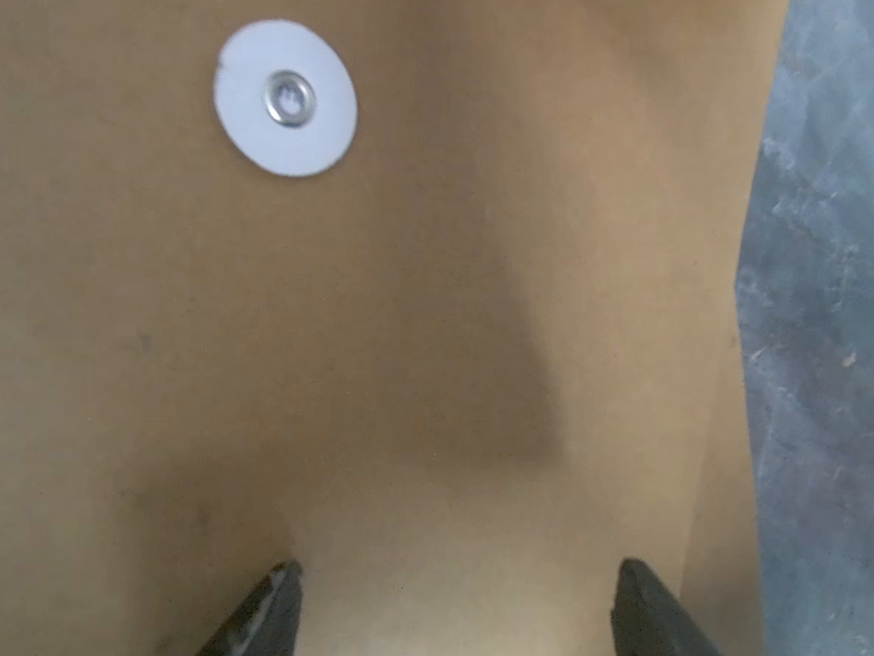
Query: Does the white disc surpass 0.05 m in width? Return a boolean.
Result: False
